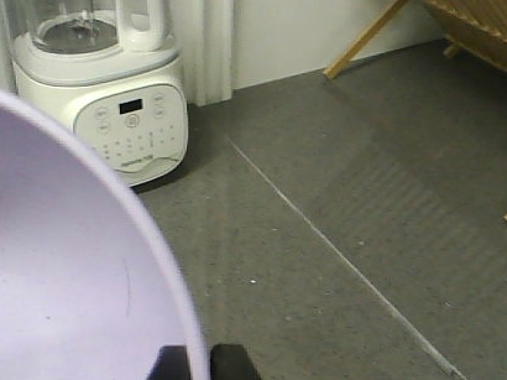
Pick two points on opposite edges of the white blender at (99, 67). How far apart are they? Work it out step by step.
True size ≈ 20.6 cm
Endpoints: (16, 80), (178, 55)
Size in the image = sqrt((178 - 16)^2 + (80 - 55)^2) = 164 px
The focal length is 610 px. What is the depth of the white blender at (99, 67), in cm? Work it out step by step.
Depth = focal length * true size / size in the image = 610 * 20.6 / 164 = 76.6 cm
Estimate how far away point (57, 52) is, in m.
0.76
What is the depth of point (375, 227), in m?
0.76
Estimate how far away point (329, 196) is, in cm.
81.0
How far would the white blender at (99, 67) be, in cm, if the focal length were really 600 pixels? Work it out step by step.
Depth = focal length * true size / size in the image = 600 * 20.6 / 164 = 75.4 cm
